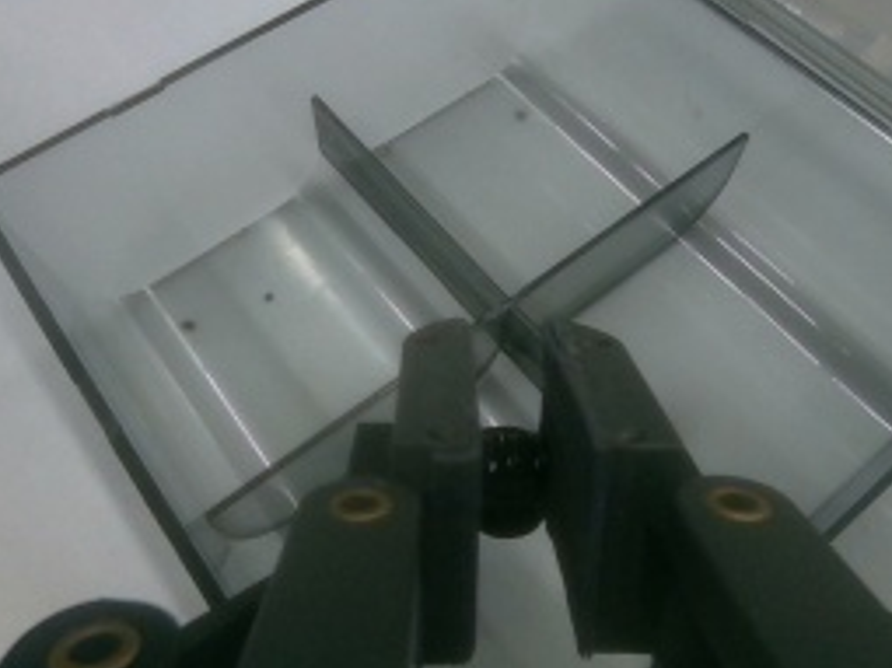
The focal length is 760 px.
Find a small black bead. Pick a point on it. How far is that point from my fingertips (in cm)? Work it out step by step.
Where the fingertips would meet: pixel (499, 376), depth: about 11.2 cm
Small black bead: pixel (508, 477), depth: about 9.0 cm
Forward = object depth - fingertip depth = 9.0 - 11.2 = -2.2 cm
Right of the fingertips: about -0.1 cm
Down from the fingertips: about 1.1 cm
Distance = sqrt(forward^2 + right^2 + down^2) = sqrt((-2.2)^2 + (-0.1)^2 + 1.1^2) = 2.5 cm
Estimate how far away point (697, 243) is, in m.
0.163
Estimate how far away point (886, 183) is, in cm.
17.2
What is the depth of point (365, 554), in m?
0.063
